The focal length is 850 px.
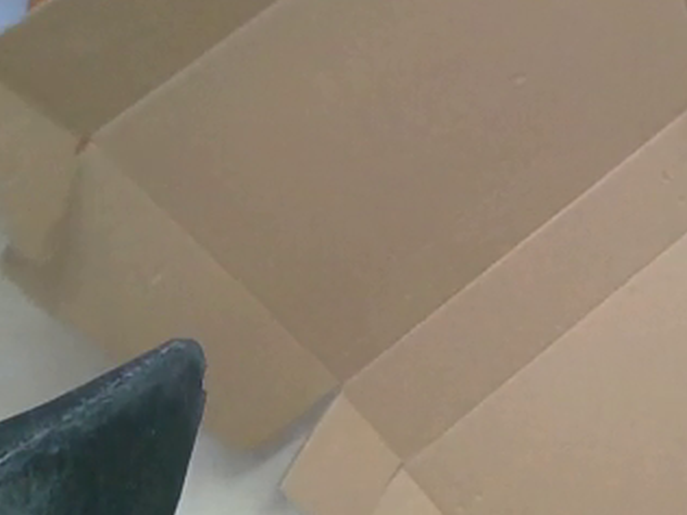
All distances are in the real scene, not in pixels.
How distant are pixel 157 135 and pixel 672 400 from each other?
0.32 meters

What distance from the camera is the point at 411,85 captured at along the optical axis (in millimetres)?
375

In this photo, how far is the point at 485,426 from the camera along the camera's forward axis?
48.0 cm

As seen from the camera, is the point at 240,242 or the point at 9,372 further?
the point at 9,372

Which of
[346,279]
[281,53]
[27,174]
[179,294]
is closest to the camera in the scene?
[27,174]

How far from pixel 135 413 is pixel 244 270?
27.6cm

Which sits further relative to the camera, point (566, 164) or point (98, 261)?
point (566, 164)

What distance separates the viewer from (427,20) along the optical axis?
0.36 m

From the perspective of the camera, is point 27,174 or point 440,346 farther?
point 440,346

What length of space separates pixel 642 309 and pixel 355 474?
184 mm

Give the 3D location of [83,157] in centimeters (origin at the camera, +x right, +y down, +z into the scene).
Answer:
(-9.9, -3.9, 34.7)

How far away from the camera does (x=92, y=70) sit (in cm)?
31.8

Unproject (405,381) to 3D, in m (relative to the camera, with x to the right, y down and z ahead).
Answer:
(0.035, 0.068, 0.469)

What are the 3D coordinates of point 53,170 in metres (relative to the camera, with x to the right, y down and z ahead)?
(-0.106, -0.033, 0.335)

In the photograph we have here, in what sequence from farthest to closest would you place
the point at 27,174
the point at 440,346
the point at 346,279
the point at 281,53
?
the point at 440,346 > the point at 346,279 > the point at 281,53 > the point at 27,174

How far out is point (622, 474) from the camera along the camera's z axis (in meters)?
0.48

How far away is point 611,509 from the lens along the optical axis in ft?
1.61

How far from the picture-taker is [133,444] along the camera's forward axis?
0.13 meters

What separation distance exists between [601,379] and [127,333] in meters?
0.26

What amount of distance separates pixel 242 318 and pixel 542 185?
165mm

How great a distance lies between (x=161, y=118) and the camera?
0.35 meters

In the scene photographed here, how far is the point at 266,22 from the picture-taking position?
0.34 m

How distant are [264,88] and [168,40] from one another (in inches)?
1.77
